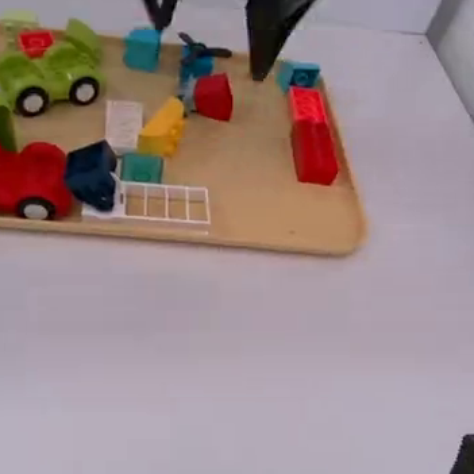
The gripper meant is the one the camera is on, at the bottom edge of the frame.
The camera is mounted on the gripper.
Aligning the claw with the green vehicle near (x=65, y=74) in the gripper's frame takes 12.3 cm to the left and 2.7 cm up.
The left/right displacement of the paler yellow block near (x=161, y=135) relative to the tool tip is 3.4 cm to the left.
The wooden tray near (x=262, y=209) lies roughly 36.1 cm from the fingertips.
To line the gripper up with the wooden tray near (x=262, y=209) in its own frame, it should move 4.9 cm to the right and 7.2 cm down.
